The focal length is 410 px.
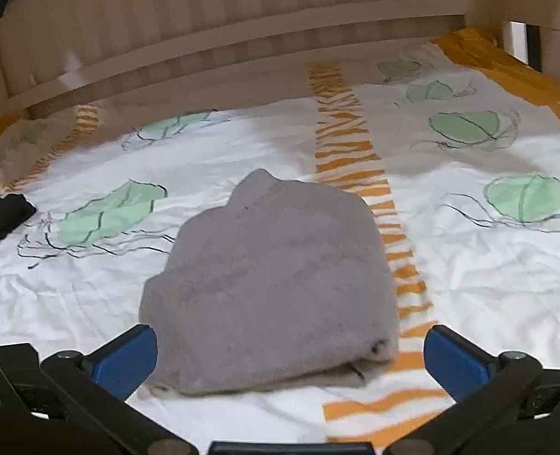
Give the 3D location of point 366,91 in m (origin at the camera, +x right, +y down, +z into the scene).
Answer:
(0.208, -0.332, 0.951)

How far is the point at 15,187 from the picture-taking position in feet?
3.090

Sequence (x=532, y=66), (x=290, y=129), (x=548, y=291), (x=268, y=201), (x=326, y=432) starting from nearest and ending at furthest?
(x=326, y=432), (x=548, y=291), (x=268, y=201), (x=290, y=129), (x=532, y=66)

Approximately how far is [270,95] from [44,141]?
78.1 centimetres

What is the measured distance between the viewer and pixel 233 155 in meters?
0.792

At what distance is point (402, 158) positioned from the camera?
1.943 feet

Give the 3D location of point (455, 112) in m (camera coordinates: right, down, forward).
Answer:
(0.328, -0.218, 0.705)

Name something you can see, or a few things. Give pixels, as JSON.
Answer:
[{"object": "orange striped band", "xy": [360, 180]}]

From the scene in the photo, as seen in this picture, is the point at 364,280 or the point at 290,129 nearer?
the point at 364,280

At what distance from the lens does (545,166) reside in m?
0.480

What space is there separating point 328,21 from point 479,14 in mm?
505

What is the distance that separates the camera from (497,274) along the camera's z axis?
1.069 feet

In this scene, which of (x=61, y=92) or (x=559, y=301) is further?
(x=61, y=92)

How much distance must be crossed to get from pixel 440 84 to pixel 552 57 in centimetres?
32.5

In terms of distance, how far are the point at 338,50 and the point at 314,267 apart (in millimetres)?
1113

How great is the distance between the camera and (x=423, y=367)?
26.9 cm

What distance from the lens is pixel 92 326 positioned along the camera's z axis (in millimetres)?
404

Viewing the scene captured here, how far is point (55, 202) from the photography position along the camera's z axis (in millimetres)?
802
